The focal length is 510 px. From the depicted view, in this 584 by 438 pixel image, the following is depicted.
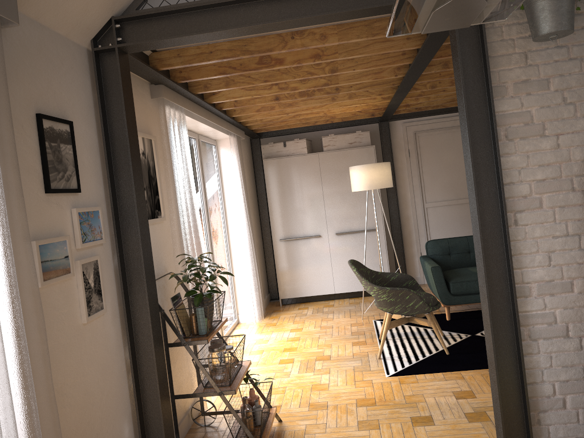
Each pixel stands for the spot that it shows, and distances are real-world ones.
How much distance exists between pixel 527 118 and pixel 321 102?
2920 mm

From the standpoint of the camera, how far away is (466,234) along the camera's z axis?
713cm

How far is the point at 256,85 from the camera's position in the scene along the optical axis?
3980mm

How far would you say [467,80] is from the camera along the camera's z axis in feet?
8.12

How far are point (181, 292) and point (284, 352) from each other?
5.47 ft

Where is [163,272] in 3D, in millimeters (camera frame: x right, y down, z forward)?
(-844, 497, 3330)

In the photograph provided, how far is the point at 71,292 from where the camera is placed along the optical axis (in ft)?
7.26

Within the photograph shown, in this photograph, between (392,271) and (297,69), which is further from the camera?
(392,271)

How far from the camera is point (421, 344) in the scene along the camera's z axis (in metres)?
4.57

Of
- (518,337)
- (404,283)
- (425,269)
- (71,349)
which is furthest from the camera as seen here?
(425,269)

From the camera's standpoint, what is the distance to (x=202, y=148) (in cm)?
552

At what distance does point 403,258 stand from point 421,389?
364cm

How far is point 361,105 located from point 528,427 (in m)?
3.82

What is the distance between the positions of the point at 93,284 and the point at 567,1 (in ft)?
8.16

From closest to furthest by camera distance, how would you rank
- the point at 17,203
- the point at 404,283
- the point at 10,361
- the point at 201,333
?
1. the point at 10,361
2. the point at 17,203
3. the point at 201,333
4. the point at 404,283

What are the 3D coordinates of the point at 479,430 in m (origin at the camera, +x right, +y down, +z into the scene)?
(1.09, 1.35, 2.94)

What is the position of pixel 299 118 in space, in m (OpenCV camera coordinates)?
(0.09, -0.95, 6.03)

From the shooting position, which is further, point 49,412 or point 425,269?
point 425,269

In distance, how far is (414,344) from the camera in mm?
4607

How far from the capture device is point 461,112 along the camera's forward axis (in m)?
2.49

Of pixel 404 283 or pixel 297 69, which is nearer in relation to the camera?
pixel 297 69

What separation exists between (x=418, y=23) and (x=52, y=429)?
6.10 ft

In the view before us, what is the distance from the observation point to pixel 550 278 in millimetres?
2493
